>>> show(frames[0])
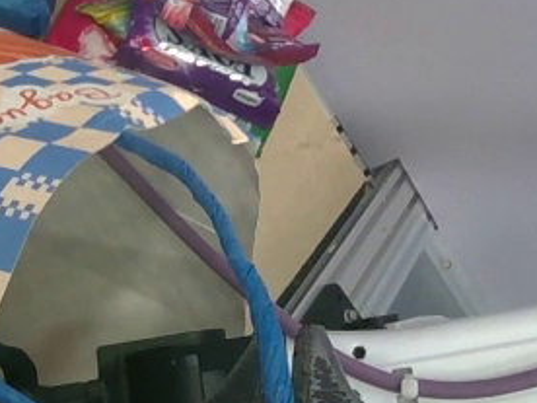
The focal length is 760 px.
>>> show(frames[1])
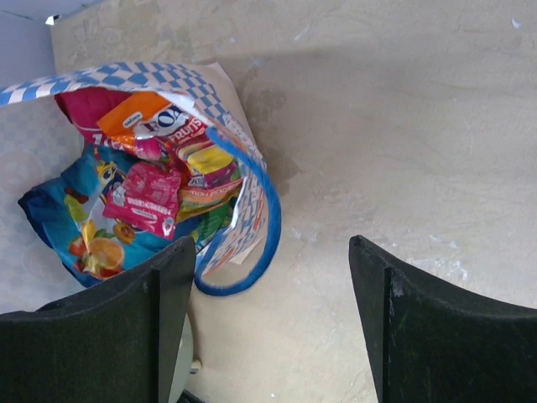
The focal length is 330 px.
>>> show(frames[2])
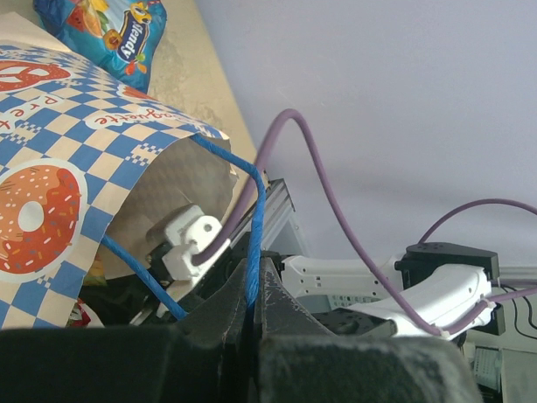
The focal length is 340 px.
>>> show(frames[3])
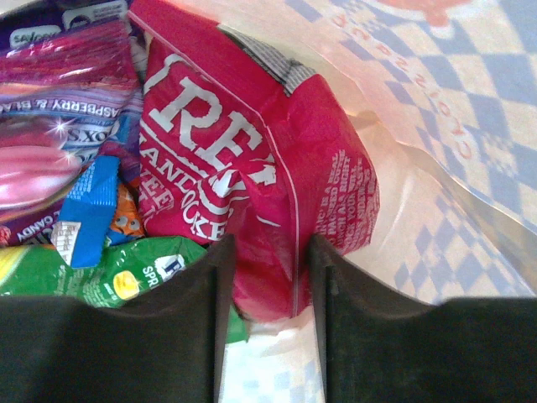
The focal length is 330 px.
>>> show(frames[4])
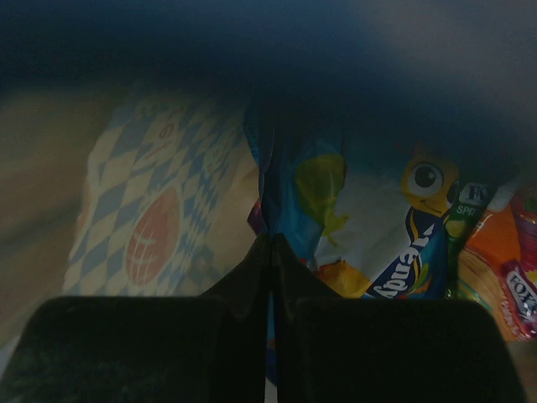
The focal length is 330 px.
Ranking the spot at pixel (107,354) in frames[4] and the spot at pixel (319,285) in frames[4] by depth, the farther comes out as the spot at pixel (319,285) in frames[4].
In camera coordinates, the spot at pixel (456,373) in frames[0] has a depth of 30 cm.
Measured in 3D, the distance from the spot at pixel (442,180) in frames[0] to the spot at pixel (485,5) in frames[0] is 21 cm.
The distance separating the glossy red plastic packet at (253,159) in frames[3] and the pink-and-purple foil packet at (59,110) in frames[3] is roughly 9 cm.
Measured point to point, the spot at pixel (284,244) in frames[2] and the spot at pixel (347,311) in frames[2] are 56 cm apart.
